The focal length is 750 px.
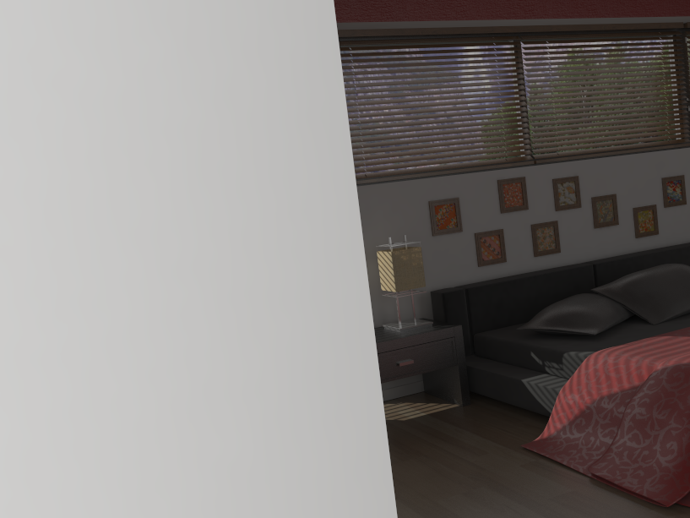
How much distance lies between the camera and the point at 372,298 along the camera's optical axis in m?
4.14

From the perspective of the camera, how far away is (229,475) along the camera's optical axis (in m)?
0.43

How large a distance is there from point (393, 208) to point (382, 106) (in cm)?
68

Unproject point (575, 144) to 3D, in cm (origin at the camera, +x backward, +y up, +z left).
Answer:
(-511, 79, -158)

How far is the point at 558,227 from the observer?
465 cm

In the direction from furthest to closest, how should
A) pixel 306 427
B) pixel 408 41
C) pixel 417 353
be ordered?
pixel 408 41 → pixel 417 353 → pixel 306 427

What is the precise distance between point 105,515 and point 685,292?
160 inches

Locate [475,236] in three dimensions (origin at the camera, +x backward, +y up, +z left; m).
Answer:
(-4.39, 0.13, -0.77)

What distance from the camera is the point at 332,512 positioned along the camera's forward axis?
18.2 inches

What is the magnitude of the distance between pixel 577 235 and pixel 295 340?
14.8 feet

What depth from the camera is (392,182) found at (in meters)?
4.52

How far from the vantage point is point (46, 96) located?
1.28 feet

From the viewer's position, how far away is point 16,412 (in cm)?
39

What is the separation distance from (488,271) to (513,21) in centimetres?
157

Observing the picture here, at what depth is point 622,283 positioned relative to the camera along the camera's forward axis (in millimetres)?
4047

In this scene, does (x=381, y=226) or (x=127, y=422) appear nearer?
(x=127, y=422)

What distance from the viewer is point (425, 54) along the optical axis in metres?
4.63

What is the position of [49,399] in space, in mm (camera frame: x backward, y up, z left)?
(-394, -74, 155)

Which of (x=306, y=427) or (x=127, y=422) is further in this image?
(x=306, y=427)

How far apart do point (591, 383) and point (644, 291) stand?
104cm

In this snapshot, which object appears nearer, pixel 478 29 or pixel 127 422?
pixel 127 422

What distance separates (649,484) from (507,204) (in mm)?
2233

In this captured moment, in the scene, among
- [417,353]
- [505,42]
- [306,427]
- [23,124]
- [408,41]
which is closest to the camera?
[23,124]
